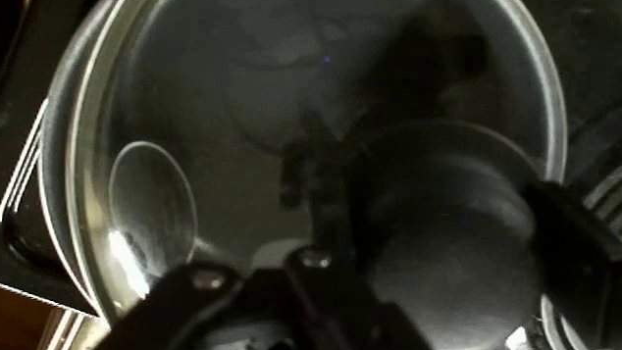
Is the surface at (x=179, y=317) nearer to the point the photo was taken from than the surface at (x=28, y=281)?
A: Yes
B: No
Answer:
A
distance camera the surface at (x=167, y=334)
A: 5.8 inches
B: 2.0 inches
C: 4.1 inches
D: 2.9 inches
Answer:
C
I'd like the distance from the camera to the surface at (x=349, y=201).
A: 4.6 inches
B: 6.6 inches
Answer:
B
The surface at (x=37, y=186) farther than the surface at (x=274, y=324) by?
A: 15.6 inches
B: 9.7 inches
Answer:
B
